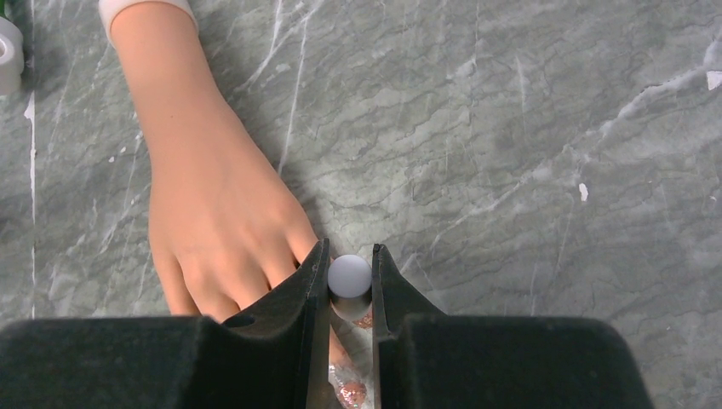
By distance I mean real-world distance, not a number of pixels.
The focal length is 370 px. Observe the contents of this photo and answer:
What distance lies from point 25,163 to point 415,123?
28.0cm

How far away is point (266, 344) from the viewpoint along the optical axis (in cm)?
5.2

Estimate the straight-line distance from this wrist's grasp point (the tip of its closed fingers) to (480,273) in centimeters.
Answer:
6.7

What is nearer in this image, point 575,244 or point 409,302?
point 409,302

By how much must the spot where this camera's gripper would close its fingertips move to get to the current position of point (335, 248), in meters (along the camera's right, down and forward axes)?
(-0.011, 0.005, 0.046)

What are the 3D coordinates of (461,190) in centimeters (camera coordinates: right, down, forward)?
(4.6, -0.6, 18.4)

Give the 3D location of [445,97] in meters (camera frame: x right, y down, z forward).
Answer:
(0.041, -0.055, 0.193)

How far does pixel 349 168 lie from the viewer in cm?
20.0

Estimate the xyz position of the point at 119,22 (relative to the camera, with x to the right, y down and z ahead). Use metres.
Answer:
(-0.133, -0.097, 0.196)

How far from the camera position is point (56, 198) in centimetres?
25.1

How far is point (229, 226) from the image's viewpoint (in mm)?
175

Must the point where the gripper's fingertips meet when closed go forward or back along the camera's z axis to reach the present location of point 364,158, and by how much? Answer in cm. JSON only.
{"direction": "forward", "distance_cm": 5.0}

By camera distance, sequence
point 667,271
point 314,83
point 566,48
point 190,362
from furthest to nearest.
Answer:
point 314,83 → point 566,48 → point 667,271 → point 190,362

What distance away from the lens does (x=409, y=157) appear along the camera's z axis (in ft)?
0.632

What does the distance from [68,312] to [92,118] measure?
13.0 cm

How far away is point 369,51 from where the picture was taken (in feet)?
0.680

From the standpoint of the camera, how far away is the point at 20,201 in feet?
0.849

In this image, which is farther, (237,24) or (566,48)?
(237,24)

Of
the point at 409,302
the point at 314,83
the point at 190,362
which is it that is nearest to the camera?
the point at 190,362

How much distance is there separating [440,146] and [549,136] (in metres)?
0.052

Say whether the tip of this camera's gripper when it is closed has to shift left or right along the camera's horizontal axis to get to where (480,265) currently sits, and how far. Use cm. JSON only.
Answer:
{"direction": "right", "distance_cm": 6.0}

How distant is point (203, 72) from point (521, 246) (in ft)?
0.617

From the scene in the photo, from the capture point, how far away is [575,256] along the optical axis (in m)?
0.167

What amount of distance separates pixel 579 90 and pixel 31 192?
351 mm

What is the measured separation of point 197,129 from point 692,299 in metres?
0.237

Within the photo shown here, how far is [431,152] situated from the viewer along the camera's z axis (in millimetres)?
190

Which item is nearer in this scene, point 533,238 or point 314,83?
point 533,238
